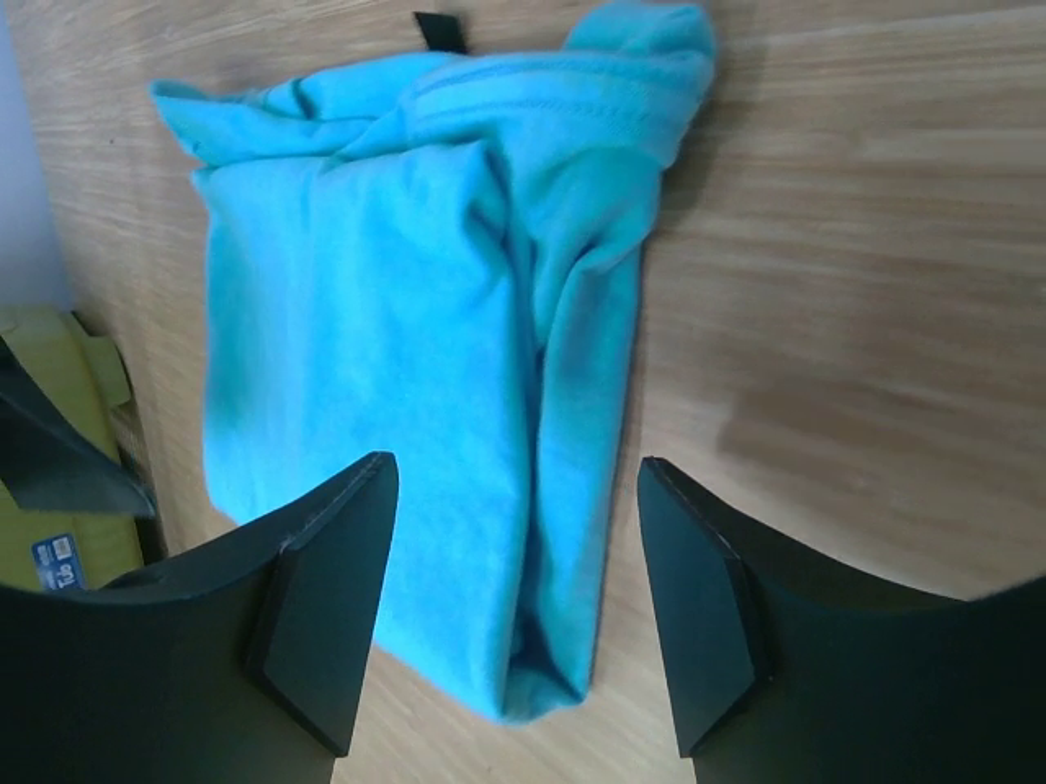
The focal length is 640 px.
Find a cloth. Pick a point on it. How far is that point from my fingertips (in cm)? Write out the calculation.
Where the fingertips would meet: pixel (513, 468), depth ≈ 14.9 cm
Cloth: pixel (433, 216), depth ≈ 16.5 cm
Ahead = object depth − fingertip depth = 16.5 − 14.9 = 1.6 cm
Right of the fingertips ≈ -2.1 cm
Down from the fingertips ≈ -6.3 cm
Straight-line distance = √(ahead² + right² + down²) = √(1.6² + (-2.1)² + (-6.3)²) = 6.8 cm
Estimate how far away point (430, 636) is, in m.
0.21
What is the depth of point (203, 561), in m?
0.08
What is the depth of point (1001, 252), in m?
0.11
